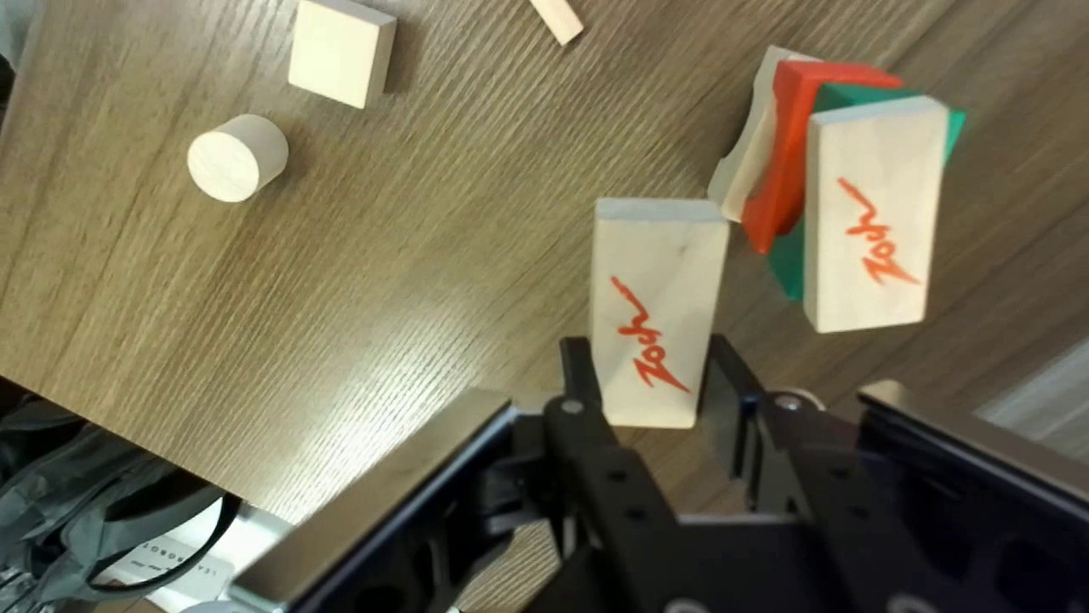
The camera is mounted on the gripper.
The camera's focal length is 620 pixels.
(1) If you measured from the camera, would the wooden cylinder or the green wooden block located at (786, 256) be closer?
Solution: green wooden block
